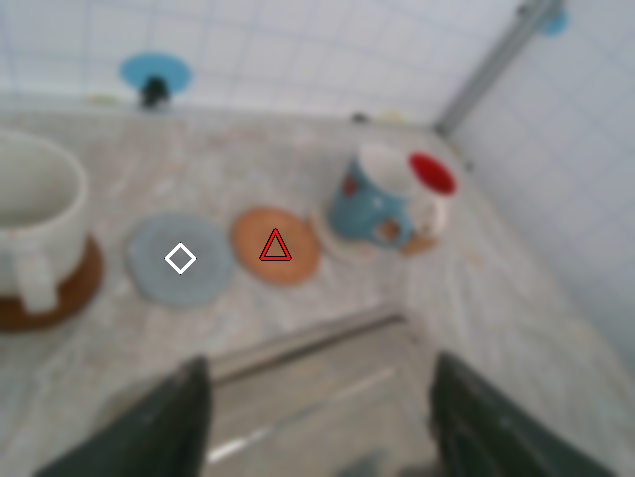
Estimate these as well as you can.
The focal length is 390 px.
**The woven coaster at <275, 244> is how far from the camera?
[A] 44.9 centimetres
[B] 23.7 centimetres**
[A]

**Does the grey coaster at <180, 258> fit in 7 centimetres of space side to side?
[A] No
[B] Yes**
[A]

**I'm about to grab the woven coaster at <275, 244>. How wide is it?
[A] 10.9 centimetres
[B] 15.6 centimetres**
[A]

